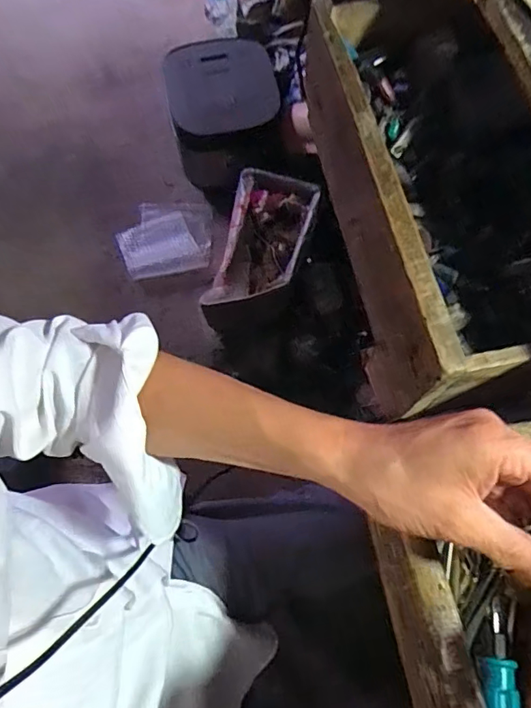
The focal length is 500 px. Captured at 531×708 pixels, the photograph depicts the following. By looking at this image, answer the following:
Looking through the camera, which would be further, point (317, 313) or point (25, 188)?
point (25, 188)

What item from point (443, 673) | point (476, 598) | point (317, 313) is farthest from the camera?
point (317, 313)

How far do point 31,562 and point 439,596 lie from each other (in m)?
0.293

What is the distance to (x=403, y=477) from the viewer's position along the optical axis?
0.278 meters

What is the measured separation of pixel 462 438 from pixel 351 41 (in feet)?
1.454

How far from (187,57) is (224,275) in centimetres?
54.4

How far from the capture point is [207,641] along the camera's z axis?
0.480 meters

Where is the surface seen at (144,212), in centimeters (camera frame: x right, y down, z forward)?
(-30.4, -35.6, 123.9)

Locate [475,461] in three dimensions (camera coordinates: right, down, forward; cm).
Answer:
(10.9, 5.5, 26.4)

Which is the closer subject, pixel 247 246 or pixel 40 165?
pixel 247 246

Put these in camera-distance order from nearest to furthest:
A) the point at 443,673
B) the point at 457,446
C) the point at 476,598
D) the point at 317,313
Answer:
the point at 457,446
the point at 443,673
the point at 476,598
the point at 317,313

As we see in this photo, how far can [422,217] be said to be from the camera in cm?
45.5

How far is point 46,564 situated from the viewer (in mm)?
391

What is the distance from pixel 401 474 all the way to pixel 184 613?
0.306 m

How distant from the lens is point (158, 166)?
1.307 meters

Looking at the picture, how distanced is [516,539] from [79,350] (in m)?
0.292

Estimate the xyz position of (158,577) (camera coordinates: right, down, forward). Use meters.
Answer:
(-0.095, 0.198, 0.446)

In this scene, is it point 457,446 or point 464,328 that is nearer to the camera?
point 457,446

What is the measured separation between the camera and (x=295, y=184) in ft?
3.523

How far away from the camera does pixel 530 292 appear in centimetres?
41.9

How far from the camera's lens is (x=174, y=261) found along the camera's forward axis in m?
1.190

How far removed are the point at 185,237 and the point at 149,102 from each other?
40.2 centimetres

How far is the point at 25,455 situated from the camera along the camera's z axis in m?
0.344
